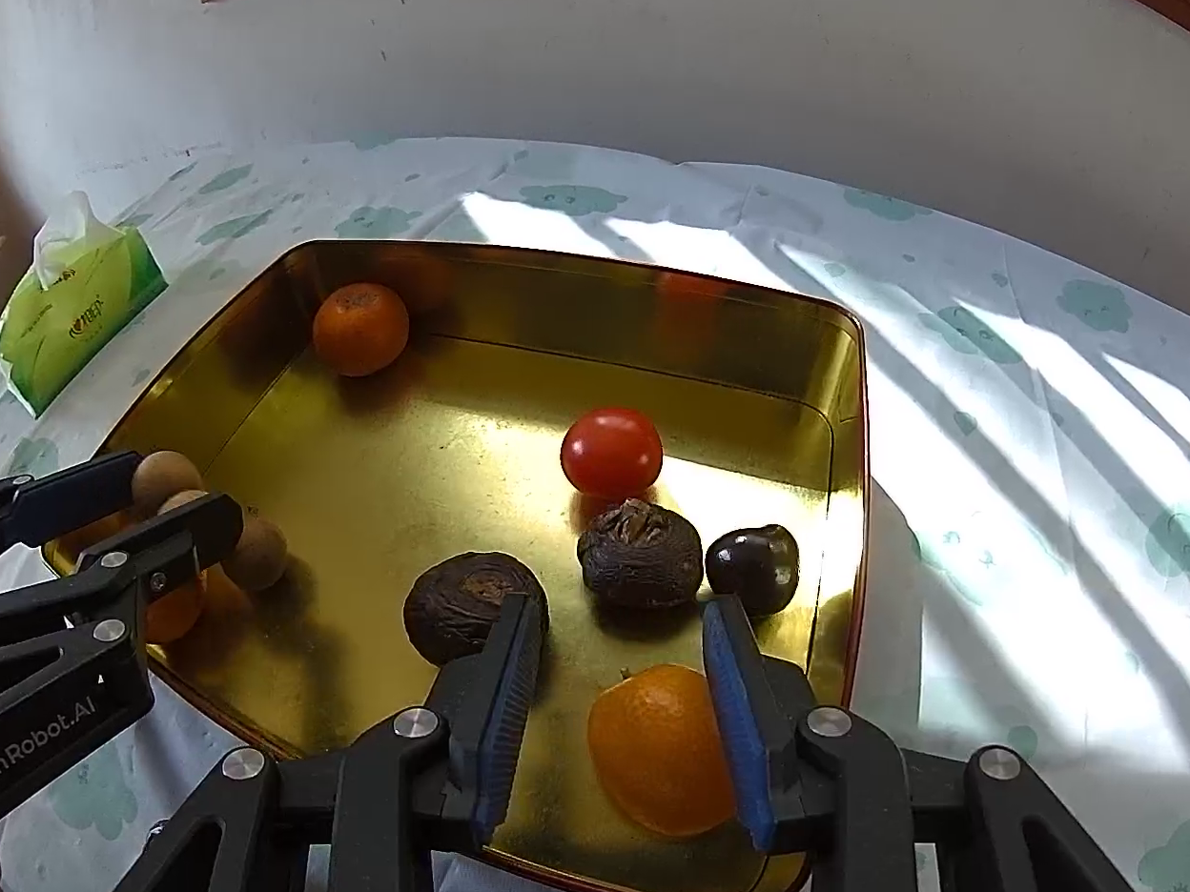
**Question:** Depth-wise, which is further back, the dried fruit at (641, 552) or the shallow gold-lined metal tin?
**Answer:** the shallow gold-lined metal tin

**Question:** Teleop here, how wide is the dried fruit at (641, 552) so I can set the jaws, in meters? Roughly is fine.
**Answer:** 0.03 m

